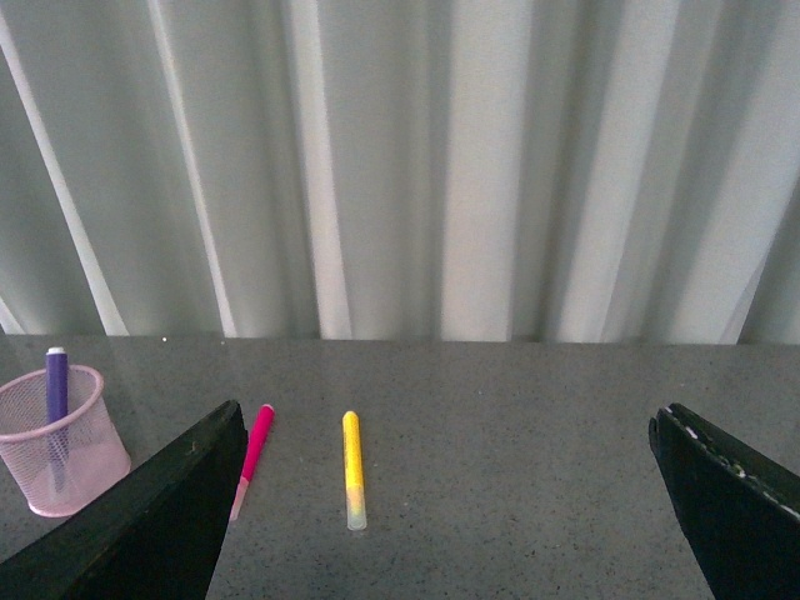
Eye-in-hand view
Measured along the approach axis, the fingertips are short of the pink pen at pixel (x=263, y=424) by 298 mm.
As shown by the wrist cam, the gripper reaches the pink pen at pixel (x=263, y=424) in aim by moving down.
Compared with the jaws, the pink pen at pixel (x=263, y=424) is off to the left.
